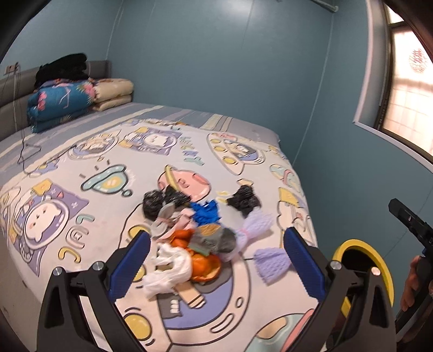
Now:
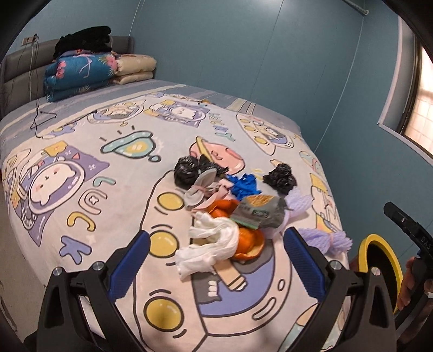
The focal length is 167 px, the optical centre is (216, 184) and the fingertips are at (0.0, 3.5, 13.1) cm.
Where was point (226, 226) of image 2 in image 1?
[178, 255]
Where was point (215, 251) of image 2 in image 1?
[171, 276]
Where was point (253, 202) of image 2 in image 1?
[204, 232]
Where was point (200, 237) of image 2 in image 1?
[161, 264]
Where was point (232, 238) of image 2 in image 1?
[184, 265]
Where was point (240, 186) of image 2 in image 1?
[200, 214]
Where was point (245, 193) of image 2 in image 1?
[204, 220]
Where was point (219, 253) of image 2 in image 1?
[174, 278]
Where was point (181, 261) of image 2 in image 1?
[145, 285]
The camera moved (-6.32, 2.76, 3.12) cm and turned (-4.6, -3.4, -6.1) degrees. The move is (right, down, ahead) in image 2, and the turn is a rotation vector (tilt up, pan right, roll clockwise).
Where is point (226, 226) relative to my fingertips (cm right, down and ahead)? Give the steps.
In image 1: (178, 255)
Lens distortion: too large to triangulate
Depth by eye ≈ 20.1 cm
Right of the camera ≈ 1.1 cm
Down from the camera ≈ 5.2 cm
From the fingertips = (right, down, depth) − fingertips = (1.1, 5.2, 20.1) − (0.0, 3.5, 13.1) = (1.1, 1.7, 7.0) cm
Between the fingers? no
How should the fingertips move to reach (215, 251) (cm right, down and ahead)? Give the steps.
In image 1: (171, 276)
Lens distortion: too large to triangulate
Depth by eye ≈ 18.6 cm
Right of the camera ≈ -0.2 cm
Down from the camera ≈ 7.9 cm
From the fingertips = (right, down, depth) − fingertips = (-0.2, 7.9, 18.6) − (0.0, 3.5, 13.1) = (-0.2, 4.4, 5.5) cm
Between the fingers? no
